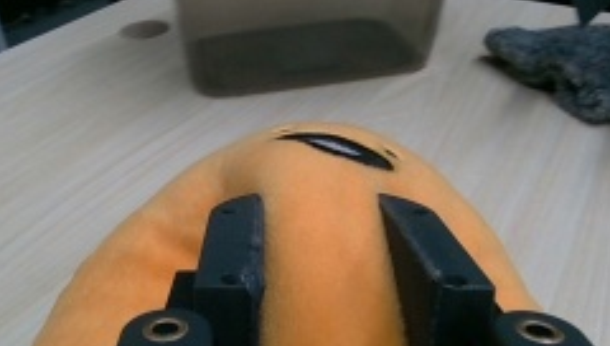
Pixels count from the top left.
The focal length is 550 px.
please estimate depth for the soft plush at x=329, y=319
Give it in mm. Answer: 85 mm.
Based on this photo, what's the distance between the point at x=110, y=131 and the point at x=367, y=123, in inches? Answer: 7.2 in.
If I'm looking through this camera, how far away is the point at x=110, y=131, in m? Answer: 0.391 m.
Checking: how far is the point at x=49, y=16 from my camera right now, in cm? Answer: 235.0 cm.
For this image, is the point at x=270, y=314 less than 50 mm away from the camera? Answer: No.
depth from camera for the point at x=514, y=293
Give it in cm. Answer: 10.8 cm.
